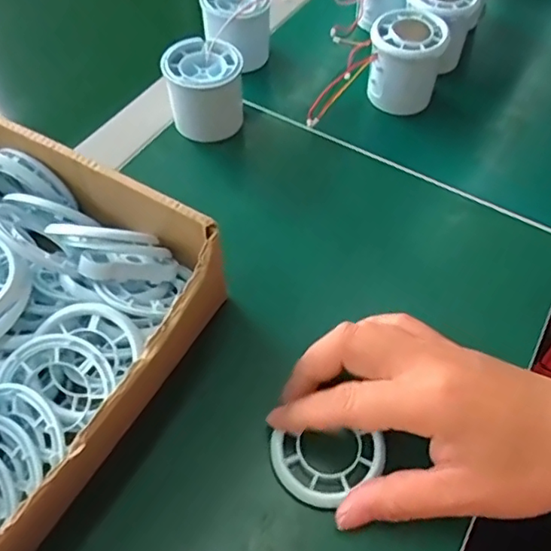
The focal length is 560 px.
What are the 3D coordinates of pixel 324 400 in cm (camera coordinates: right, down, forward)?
(2.4, 6.0, 27.0)

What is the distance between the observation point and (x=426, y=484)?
0.254 metres

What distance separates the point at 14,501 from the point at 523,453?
215mm

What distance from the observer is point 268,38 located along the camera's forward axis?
463mm

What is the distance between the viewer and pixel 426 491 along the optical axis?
0.253m

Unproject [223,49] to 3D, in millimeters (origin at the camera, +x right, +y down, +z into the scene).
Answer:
(-37, -162, 401)

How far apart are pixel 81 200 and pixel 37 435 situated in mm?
140

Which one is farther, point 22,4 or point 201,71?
point 22,4

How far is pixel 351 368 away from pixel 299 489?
0.207 feet

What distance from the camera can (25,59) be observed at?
1.000 meters

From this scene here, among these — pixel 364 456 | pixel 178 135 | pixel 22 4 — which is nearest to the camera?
pixel 364 456

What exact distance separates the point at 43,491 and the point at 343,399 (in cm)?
12.9

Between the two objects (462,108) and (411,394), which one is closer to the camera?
(411,394)

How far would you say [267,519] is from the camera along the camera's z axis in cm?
27.5

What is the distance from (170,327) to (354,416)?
9.3 cm

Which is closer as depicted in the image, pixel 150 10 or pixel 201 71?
pixel 201 71

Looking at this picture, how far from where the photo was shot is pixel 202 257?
0.277 metres

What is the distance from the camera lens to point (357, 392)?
262mm

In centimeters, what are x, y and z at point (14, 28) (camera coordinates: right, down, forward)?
(-42.6, -40.6, 93.9)

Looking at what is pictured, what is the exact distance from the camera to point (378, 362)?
0.271 m

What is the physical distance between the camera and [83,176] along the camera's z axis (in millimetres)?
315

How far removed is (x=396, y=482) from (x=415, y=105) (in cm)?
29.0

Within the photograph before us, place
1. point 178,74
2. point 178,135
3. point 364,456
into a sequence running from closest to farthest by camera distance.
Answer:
point 364,456 → point 178,74 → point 178,135
